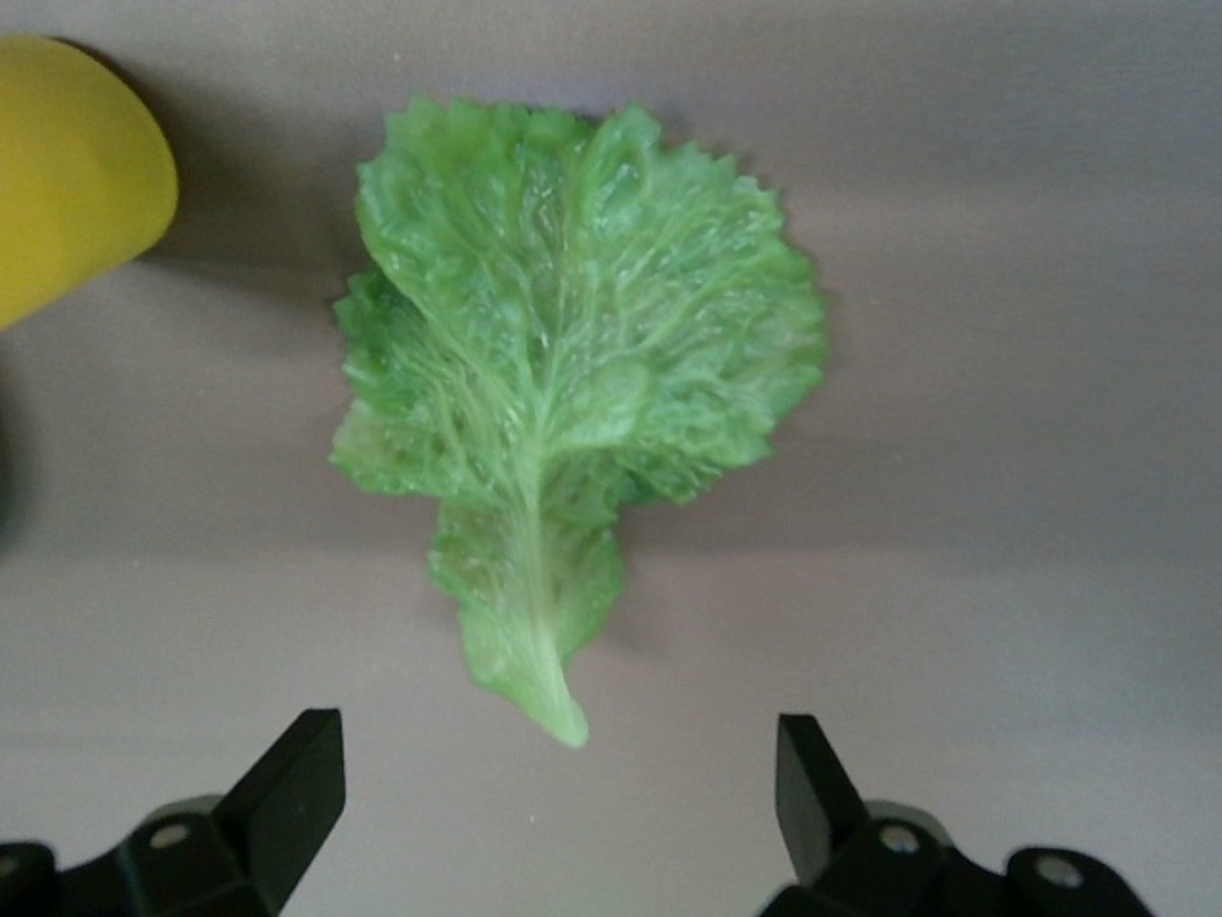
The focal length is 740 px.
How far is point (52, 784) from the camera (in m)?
0.326
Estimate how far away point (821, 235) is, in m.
0.172
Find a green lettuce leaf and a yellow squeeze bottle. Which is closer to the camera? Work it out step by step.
Green lettuce leaf: at (583, 316), depth ≈ 17.1 cm
Yellow squeeze bottle: at (86, 163), depth ≈ 14.4 cm
Depths: 14.4 < 17.1
Closer: yellow squeeze bottle
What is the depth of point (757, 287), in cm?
17.3
